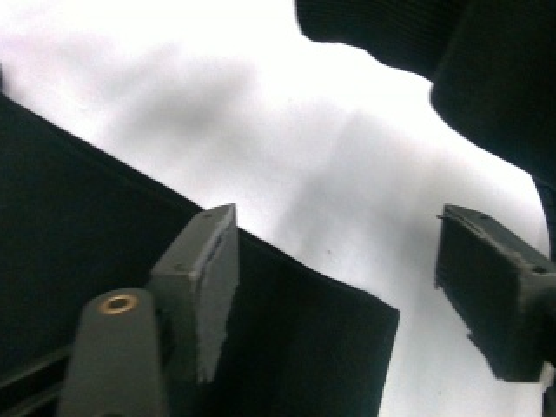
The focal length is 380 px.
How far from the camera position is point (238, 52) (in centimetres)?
23.1

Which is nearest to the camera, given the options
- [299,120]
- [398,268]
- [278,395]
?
[278,395]

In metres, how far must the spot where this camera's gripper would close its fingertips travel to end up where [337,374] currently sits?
0.071

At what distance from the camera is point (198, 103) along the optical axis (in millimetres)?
205

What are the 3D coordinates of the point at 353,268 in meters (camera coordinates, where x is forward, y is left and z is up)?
(0.178, -0.036, -0.029)

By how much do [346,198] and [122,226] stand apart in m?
0.107

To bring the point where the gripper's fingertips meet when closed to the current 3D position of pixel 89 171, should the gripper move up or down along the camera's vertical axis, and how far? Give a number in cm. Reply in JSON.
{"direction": "up", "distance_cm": 2.4}

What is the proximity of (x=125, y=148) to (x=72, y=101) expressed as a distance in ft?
0.119

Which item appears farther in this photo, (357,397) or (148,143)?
(148,143)

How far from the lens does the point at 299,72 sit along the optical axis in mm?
235

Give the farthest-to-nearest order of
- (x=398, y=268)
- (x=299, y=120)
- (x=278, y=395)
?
(x=299, y=120) → (x=398, y=268) → (x=278, y=395)

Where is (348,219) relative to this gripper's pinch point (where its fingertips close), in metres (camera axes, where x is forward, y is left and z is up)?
(0.078, -0.018, 0.002)

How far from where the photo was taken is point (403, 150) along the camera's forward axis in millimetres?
224

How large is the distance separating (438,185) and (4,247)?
21.1 centimetres

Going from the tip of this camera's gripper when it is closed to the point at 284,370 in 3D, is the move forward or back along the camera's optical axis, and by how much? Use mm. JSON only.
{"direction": "forward", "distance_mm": 33}

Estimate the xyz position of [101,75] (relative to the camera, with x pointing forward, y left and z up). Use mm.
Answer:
(199, 90, 68)

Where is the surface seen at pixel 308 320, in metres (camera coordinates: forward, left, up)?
(0.157, -0.013, -0.047)

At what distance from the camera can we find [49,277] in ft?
0.476

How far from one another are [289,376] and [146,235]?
0.265 ft

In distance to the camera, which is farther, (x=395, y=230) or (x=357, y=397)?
(x=395, y=230)

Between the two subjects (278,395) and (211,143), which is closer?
(278,395)

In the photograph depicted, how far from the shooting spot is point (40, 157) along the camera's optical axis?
16.7cm

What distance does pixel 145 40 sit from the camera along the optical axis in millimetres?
217

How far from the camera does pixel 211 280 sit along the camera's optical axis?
0.079 metres

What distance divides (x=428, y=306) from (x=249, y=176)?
0.355 feet

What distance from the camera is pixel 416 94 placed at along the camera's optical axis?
25.2cm

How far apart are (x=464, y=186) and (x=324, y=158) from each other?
91 mm
